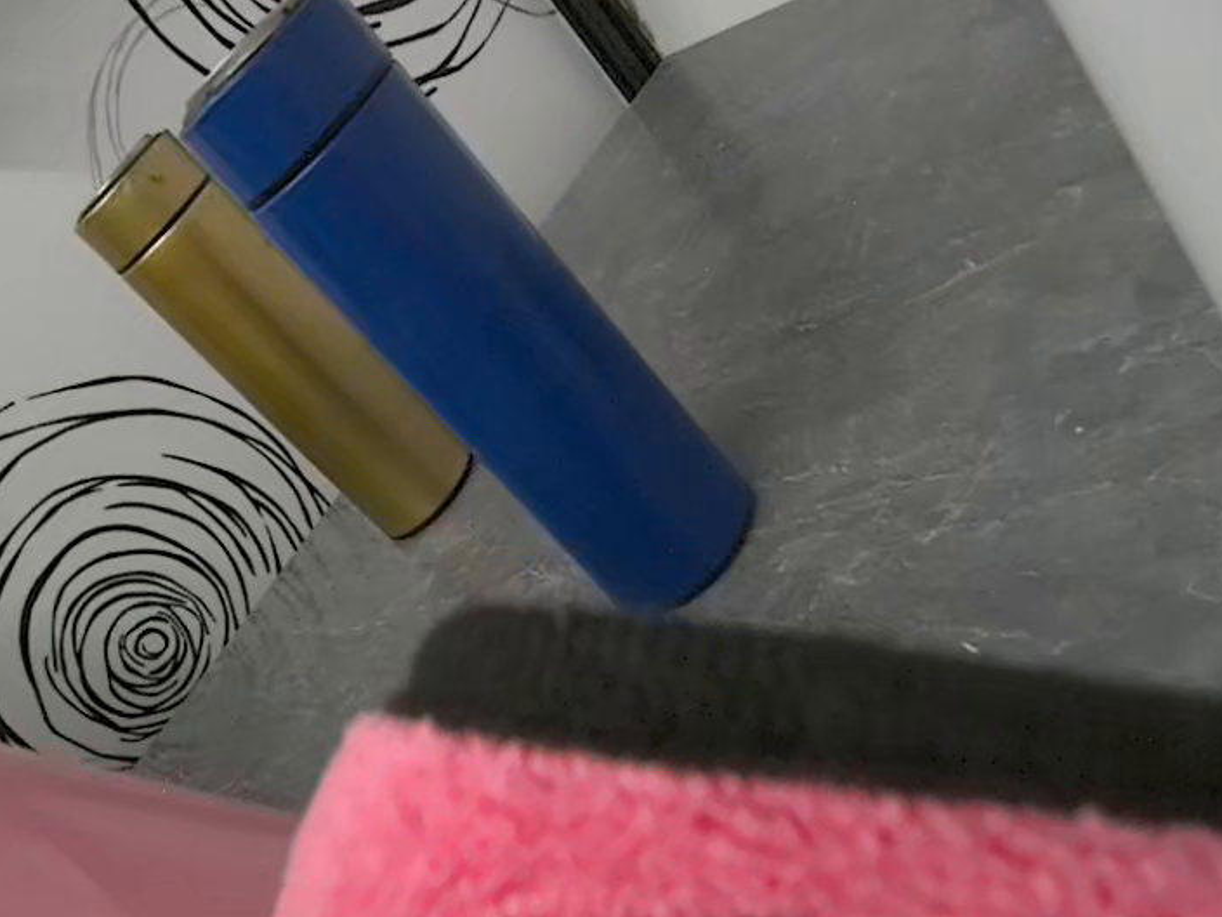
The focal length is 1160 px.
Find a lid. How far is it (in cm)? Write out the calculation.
Position in the image: (311, 63)
Opposite edges: (209, 171), (359, 14)
Size in pixels = sqrt((359 - 209)**2 + (171 - 14)**2) = 217 px
Real size ~ 6.1 cm
Depth = focal length * real size / size in pixels = 1160 * 6.1 / 217 = 32.6 cm
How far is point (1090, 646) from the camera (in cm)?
28.4
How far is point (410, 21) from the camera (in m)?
0.84
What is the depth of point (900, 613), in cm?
33.7
